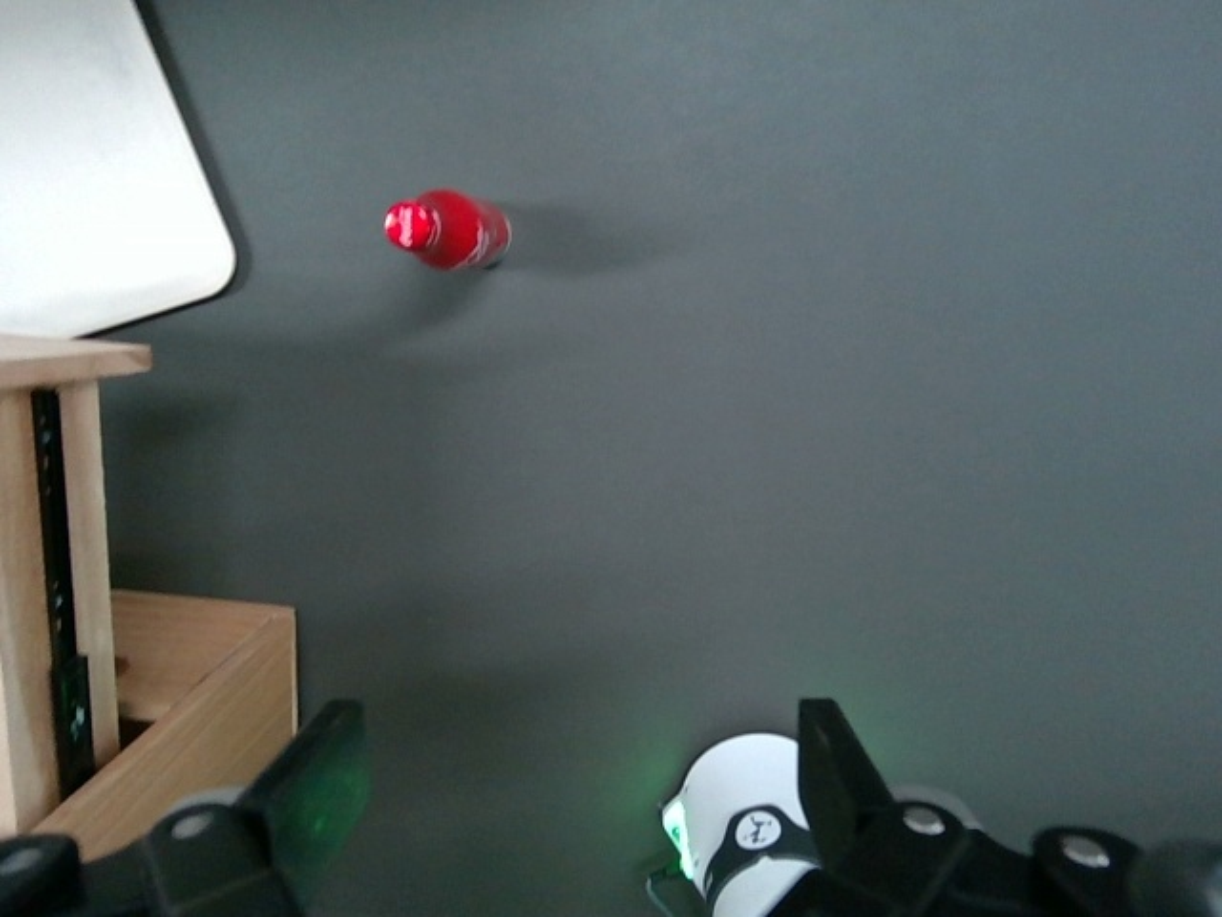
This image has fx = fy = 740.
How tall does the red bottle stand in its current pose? 17.2cm.
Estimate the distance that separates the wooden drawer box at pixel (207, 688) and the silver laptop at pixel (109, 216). 39.5cm.
